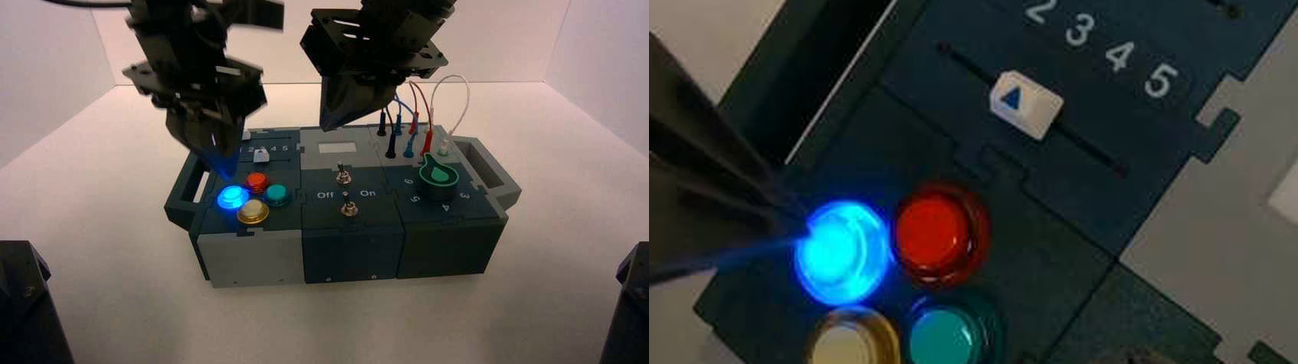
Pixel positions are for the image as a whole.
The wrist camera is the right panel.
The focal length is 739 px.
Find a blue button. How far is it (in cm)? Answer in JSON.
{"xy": [840, 250], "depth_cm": 22.6}
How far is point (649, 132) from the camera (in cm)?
14.7
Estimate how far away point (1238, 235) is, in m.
0.20
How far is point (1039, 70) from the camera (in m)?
0.22
